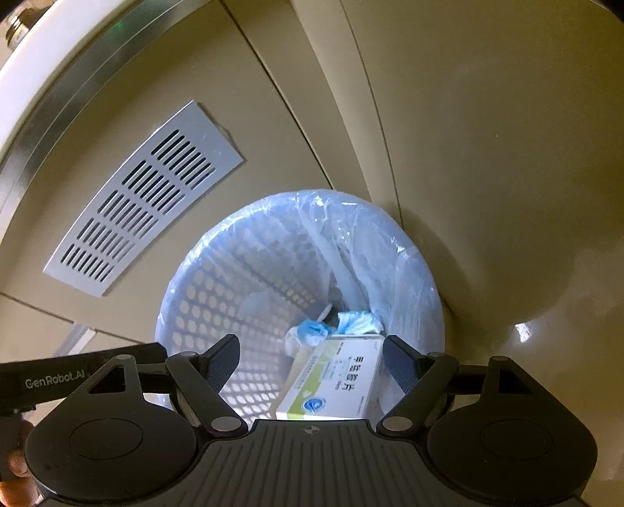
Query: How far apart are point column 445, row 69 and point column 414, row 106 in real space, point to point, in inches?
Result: 1.9 in.
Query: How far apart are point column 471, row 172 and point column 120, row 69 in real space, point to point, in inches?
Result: 9.2 in.
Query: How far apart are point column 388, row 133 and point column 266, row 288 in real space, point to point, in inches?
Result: 8.3 in.
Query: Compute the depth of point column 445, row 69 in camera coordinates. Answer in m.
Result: 0.096 m.
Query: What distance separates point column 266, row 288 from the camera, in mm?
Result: 330 mm.
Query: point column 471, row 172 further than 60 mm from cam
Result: Yes.
